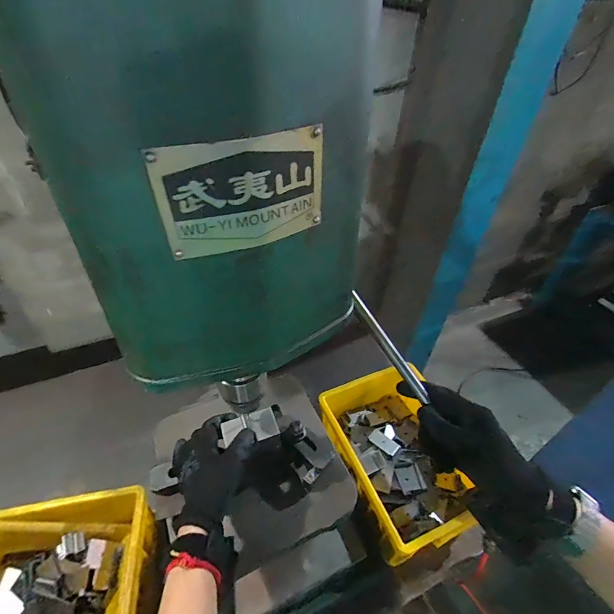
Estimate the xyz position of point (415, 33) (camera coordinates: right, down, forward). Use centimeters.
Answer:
(31.6, -80.3, 100.9)

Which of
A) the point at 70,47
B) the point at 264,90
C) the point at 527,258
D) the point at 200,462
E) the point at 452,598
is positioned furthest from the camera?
the point at 527,258

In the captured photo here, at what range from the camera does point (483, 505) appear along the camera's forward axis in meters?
0.333

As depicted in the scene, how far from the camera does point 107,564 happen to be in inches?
22.51

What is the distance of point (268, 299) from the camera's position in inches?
8.18

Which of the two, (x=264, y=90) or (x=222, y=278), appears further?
(x=222, y=278)

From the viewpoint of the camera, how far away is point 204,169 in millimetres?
145

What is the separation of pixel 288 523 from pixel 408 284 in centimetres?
113.9

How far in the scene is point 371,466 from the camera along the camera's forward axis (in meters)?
0.729

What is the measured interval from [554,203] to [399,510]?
70.76 inches

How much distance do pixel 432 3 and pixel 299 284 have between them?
1.043 meters

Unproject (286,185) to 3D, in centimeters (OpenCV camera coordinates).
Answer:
(-1.0, -5.8, 16.4)

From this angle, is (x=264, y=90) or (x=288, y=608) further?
(x=288, y=608)

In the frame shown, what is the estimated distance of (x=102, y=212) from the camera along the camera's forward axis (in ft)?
0.519

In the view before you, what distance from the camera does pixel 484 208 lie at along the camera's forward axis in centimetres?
104.3

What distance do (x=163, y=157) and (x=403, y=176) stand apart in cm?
117.1

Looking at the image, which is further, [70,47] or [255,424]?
[255,424]

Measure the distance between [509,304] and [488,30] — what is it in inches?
79.56

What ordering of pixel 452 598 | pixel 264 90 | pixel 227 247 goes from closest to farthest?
pixel 264 90 → pixel 227 247 → pixel 452 598

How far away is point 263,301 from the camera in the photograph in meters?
0.207

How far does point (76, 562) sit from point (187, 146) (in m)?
0.674

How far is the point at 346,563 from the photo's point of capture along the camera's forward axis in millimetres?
597

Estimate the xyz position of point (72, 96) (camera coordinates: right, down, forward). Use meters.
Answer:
(-0.086, -0.077, 0.126)
